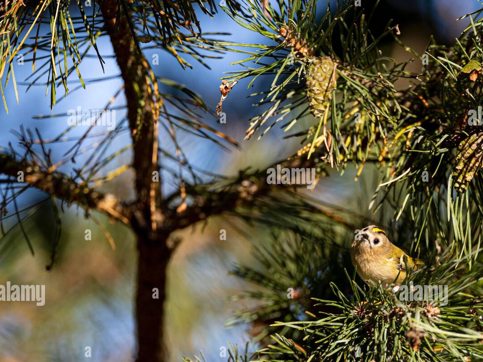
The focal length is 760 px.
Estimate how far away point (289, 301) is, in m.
0.666
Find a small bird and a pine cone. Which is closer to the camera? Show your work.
Small bird: at (380, 257), depth ≈ 58.7 cm
Pine cone: at (320, 84), depth ≈ 52.6 cm
Compare the depths: 52.6 < 58.7
Answer: pine cone
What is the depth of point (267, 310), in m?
0.672
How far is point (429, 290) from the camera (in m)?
0.523
